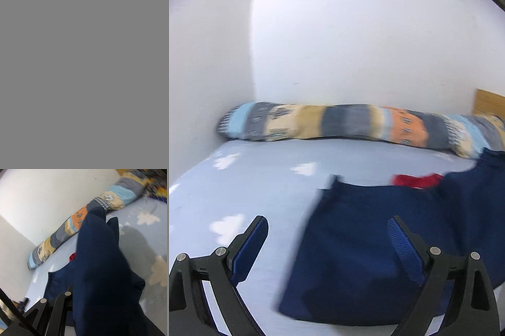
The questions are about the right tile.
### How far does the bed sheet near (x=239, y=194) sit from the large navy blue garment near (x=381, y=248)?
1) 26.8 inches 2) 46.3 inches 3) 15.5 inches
3

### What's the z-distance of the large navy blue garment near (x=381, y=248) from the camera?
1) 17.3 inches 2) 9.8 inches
2

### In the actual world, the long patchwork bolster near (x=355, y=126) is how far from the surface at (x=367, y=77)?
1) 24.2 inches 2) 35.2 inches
1

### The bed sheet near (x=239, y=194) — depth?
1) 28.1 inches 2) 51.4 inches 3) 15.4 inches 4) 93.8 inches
3

